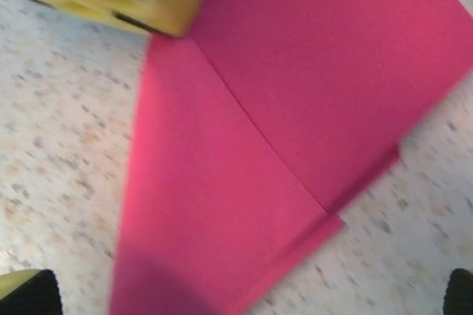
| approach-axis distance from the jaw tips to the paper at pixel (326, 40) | 10 cm |
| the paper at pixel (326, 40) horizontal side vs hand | Right |
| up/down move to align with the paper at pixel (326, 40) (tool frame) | Up: 3 cm |
